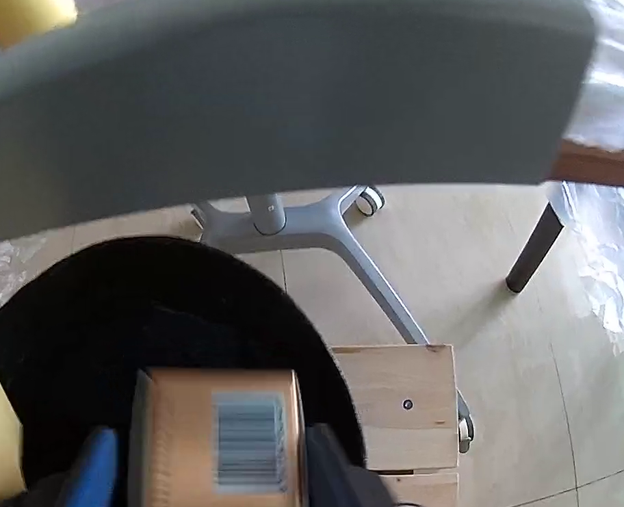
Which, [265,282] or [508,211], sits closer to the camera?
[265,282]

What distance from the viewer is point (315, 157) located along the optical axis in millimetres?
67

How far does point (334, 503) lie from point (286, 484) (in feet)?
0.041

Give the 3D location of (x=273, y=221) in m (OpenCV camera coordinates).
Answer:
(-0.070, -0.059, 0.778)

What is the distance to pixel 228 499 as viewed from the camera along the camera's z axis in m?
0.080

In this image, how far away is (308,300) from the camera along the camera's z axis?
895 millimetres

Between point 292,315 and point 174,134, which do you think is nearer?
point 174,134

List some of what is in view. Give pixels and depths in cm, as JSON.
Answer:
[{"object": "wooden stool", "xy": [398, 417], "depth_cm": 37.6}, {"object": "brown cardboard box", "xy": [220, 471], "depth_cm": 8.3}]

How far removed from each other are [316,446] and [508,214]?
106.6cm

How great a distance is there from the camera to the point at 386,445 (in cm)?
36.5

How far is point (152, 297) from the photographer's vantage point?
0.223 m

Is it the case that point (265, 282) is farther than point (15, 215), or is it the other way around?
point (265, 282)

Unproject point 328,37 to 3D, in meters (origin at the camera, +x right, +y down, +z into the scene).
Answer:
(0.004, -0.028, 0.049)

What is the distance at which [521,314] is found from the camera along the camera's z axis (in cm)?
87.8

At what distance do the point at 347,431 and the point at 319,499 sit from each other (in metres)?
0.065

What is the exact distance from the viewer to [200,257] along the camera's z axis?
195 mm

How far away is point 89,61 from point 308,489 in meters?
0.098

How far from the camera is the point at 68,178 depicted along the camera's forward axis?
6.5 cm
